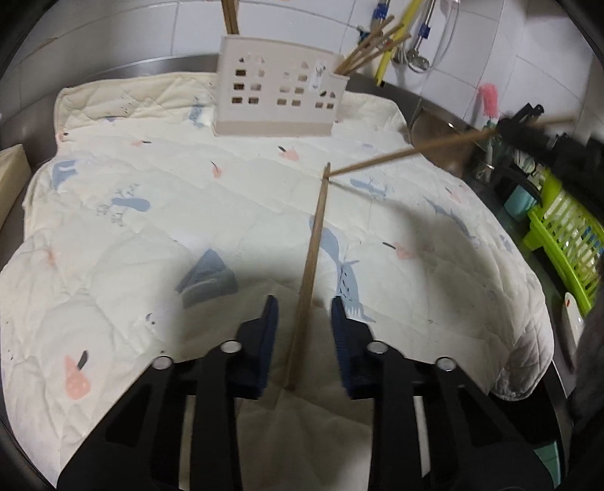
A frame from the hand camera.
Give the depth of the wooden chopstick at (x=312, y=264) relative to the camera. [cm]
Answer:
16.7 centimeters from the camera.
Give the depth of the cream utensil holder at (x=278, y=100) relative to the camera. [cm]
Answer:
27.1 centimeters from the camera.
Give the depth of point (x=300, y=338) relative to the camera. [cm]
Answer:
12.8 centimeters from the camera.
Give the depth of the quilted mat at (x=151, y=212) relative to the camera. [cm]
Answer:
16.5 centimeters from the camera.
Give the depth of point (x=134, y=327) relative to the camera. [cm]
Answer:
10.4 centimeters from the camera.
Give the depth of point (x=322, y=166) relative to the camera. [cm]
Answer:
27.0 centimeters from the camera.
